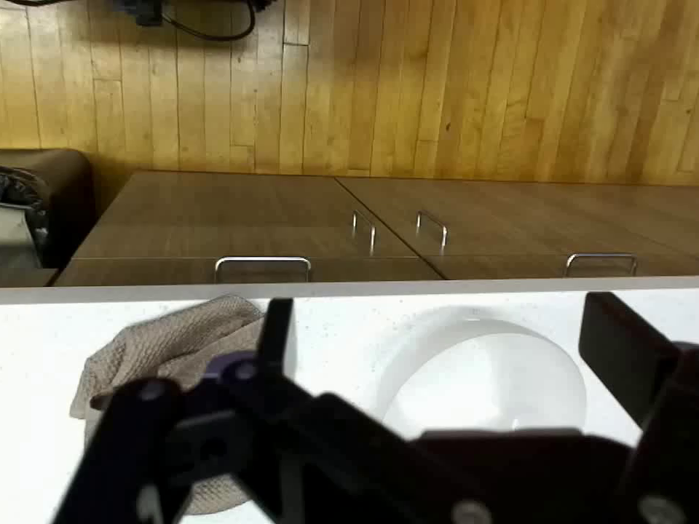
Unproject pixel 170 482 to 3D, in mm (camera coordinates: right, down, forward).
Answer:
(-37, 46, 110)

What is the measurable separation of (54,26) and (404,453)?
1251 millimetres

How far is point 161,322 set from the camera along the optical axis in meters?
0.418

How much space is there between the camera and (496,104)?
1322mm

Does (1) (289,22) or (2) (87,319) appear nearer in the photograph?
(2) (87,319)

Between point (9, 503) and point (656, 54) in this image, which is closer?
point (9, 503)

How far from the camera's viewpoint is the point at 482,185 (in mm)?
1277

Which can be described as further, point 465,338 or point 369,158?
point 369,158

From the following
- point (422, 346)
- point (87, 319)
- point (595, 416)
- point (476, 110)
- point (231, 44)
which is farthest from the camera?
point (476, 110)

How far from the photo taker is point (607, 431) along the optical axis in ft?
2.060

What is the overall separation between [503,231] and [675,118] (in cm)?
93.9

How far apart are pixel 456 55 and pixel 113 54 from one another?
29.90 inches

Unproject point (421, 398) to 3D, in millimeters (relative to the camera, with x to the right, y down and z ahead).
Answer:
(71, 134, 527)

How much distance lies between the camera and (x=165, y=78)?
3.712 ft

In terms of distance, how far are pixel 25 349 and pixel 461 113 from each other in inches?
43.83

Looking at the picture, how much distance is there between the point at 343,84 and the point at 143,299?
35.73 inches

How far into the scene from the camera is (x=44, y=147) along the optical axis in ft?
3.669

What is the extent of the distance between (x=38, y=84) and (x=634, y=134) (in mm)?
1449

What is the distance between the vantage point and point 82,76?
109.7 cm

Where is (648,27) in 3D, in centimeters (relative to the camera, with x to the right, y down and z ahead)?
(74.9, -59.0, 135.9)

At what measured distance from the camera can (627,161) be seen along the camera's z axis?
1.477 m

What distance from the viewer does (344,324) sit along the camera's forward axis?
49.4 cm

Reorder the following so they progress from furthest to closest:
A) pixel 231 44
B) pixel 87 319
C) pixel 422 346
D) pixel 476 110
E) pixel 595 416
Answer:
pixel 476 110 > pixel 231 44 > pixel 595 416 > pixel 422 346 > pixel 87 319
